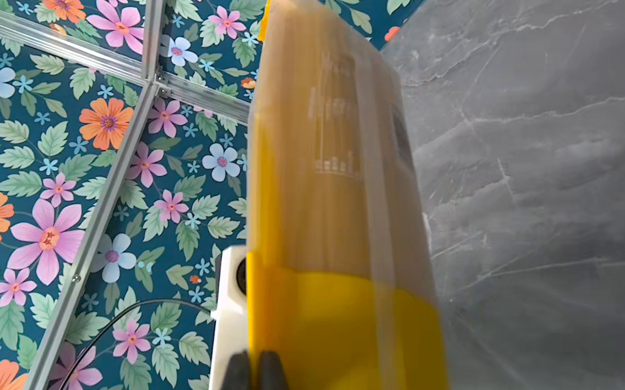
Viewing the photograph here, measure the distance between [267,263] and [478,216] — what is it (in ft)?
1.048

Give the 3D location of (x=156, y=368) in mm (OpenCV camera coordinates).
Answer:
(-287, 298, 668)

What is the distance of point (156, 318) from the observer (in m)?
0.690

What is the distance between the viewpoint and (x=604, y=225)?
0.279 meters

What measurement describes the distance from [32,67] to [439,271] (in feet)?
2.803

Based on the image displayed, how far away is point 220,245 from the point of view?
0.787 metres

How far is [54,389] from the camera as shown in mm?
586

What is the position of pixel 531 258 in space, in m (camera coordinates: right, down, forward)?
(0.161, 0.043, 0.318)

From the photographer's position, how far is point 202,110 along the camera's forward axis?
85.5 cm

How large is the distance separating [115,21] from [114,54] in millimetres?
104

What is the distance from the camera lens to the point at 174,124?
81.6 cm

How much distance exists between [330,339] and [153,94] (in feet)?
2.683

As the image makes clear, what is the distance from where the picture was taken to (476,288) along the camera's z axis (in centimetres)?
35.4

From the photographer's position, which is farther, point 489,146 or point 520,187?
point 489,146

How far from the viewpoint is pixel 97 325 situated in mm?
639

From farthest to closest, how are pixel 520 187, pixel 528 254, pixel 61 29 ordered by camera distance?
pixel 61 29
pixel 520 187
pixel 528 254

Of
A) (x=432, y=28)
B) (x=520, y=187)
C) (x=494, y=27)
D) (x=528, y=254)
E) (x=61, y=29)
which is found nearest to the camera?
(x=528, y=254)

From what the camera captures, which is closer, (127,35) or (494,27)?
(494,27)

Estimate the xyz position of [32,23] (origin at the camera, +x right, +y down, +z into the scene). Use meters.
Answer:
(-0.603, -0.347, 0.684)

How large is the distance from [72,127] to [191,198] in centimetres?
29.3

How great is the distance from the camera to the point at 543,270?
0.307 meters

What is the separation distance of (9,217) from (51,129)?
0.184 metres

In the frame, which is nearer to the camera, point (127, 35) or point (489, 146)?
point (489, 146)
